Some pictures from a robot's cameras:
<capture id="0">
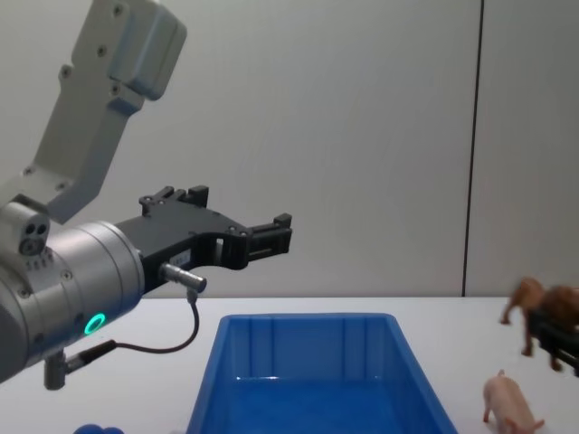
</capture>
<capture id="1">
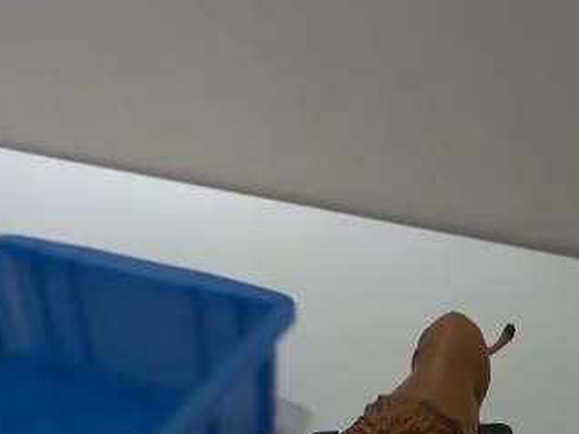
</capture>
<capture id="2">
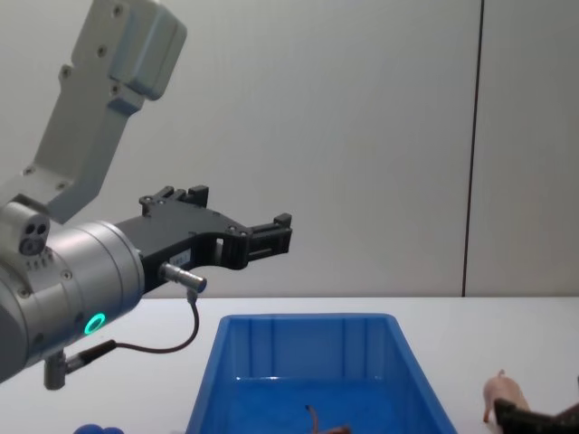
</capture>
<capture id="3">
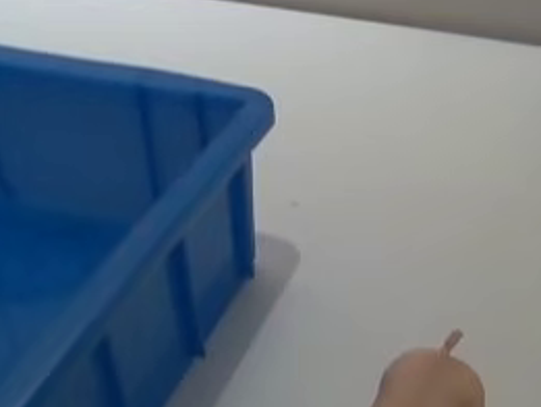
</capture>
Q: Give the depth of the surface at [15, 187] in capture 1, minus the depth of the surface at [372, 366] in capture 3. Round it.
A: 0.36 m
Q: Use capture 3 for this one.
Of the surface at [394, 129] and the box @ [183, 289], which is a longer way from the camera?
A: the surface at [394, 129]
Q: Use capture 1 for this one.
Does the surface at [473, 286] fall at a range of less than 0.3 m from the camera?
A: nope
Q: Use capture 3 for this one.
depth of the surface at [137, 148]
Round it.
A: approx. 0.33 m
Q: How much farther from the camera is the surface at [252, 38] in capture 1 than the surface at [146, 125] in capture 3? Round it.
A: 0.26 m
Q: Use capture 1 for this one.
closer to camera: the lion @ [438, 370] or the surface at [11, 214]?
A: the lion @ [438, 370]
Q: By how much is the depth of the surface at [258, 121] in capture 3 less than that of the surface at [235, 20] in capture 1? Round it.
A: 0.29 m
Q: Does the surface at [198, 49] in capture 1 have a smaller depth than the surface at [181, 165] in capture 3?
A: nope
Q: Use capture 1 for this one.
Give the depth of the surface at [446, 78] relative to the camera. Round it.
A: approx. 0.53 m
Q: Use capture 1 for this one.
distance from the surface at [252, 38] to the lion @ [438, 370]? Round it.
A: approx. 0.46 m
